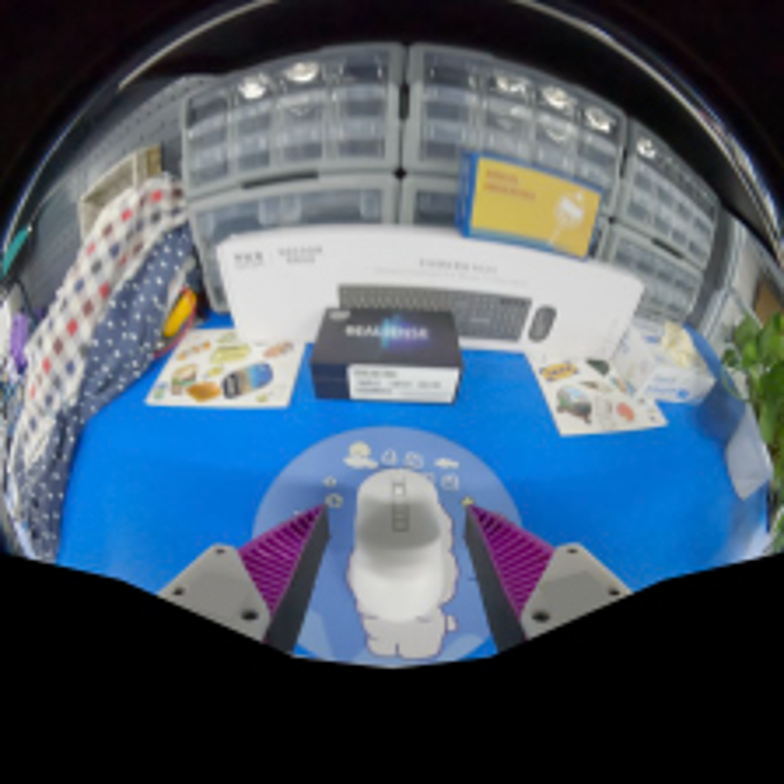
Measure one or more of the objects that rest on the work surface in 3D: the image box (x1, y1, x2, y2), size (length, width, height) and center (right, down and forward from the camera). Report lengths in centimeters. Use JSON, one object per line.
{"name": "black RealSense box", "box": [308, 308, 462, 402], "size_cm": [14.0, 8.2, 5.5], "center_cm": [-0.4, -3.5, 31.8]}

